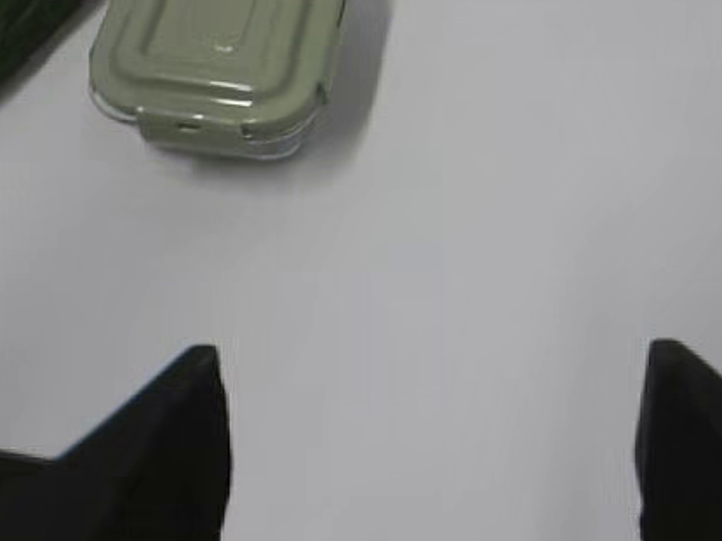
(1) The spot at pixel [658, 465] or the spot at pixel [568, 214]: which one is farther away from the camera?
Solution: The spot at pixel [568, 214] is more distant.
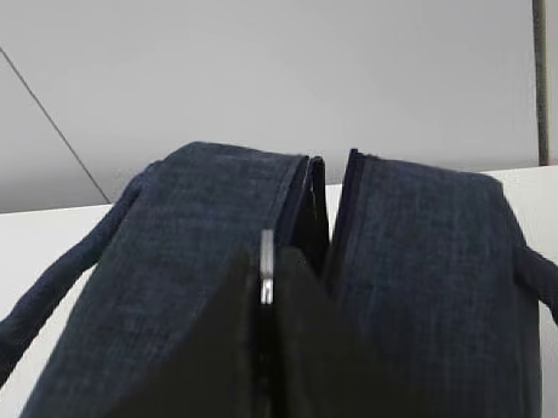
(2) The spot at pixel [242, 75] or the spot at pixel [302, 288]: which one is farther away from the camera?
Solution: The spot at pixel [242, 75] is more distant.
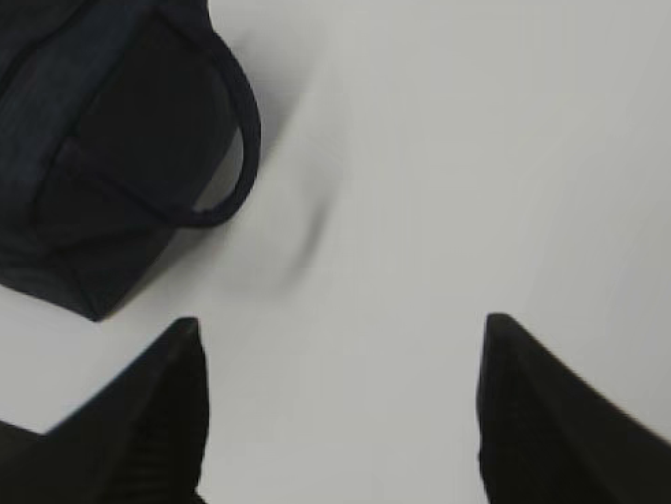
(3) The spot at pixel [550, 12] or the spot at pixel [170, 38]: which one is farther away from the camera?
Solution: The spot at pixel [550, 12] is more distant.
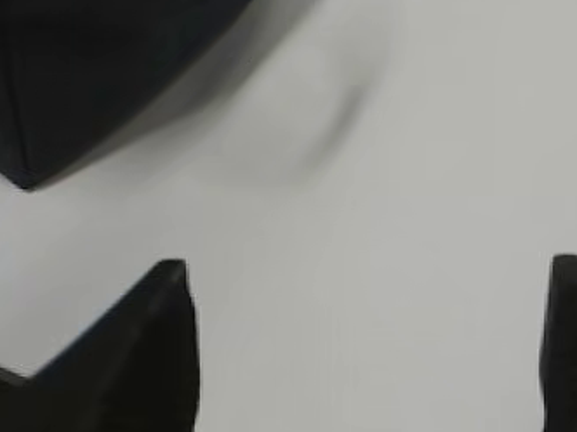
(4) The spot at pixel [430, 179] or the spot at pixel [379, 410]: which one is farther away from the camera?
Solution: The spot at pixel [430, 179] is more distant.
